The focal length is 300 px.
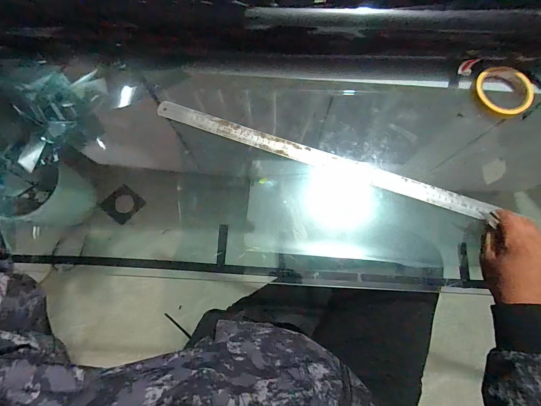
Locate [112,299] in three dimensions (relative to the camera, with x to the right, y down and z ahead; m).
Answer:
(-0.609, 0.374, 1.154)

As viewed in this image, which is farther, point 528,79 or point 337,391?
point 528,79

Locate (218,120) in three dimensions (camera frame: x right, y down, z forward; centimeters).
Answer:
(-8.9, -14.2, 51.0)

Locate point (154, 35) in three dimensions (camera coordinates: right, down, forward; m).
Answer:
(-0.199, -0.288, 0.506)

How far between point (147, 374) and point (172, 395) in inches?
1.42

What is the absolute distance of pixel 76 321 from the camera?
1125 millimetres

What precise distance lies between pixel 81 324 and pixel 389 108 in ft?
4.152

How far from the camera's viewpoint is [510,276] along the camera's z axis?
398 mm

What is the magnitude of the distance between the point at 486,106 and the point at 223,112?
44.4 cm

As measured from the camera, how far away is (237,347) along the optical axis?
1.083ft

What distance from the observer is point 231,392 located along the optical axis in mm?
254

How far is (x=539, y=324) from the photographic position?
379mm

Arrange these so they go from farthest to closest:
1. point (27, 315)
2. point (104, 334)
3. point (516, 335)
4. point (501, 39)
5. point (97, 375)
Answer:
point (104, 334) → point (501, 39) → point (516, 335) → point (27, 315) → point (97, 375)

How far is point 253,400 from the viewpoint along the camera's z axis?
0.826ft

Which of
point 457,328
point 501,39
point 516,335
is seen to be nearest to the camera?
point 516,335

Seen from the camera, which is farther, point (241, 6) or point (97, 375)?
point (241, 6)

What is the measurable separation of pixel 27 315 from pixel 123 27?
0.462 metres

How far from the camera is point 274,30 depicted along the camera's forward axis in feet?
1.623

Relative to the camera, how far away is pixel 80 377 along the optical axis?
254 mm

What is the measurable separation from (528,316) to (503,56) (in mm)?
425

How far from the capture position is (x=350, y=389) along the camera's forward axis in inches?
13.68

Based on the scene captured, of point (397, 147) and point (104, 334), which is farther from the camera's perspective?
point (104, 334)

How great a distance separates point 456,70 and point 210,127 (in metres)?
0.436
